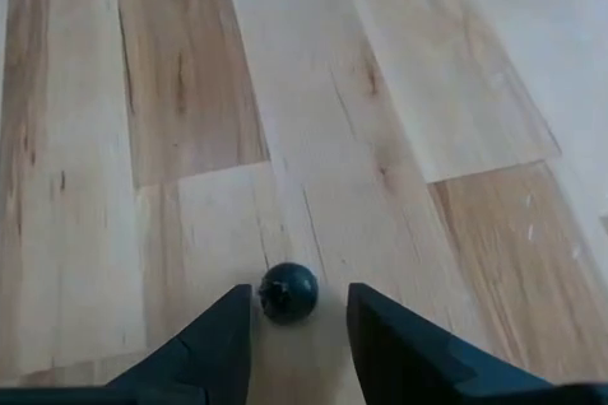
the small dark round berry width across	0.016 meters
